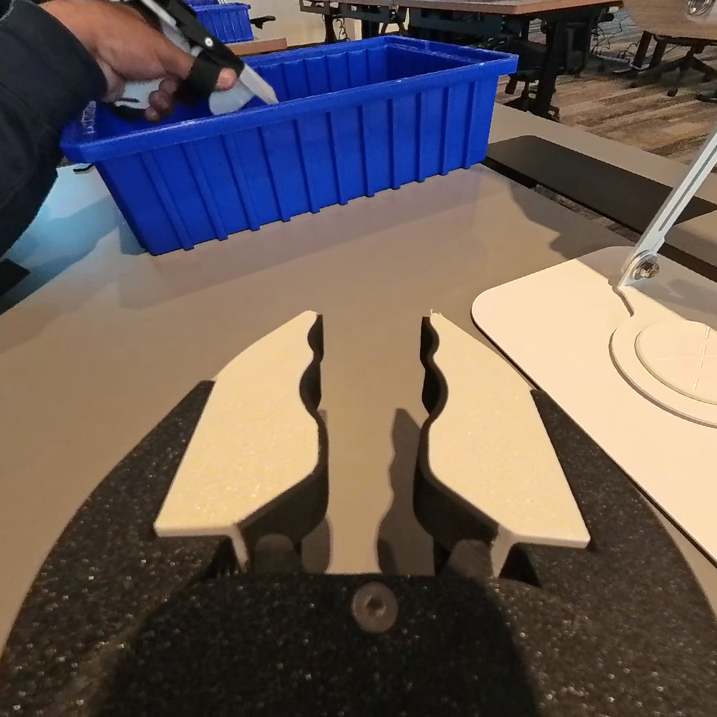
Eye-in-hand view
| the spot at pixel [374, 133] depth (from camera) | 35.7 cm |
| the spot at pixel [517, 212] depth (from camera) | 35.3 cm |
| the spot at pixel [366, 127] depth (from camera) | 34.7 cm |
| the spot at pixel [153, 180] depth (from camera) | 30.3 cm |
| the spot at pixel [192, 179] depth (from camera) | 31.8 cm |
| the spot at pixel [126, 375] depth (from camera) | 25.1 cm |
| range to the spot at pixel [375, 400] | 22.0 cm |
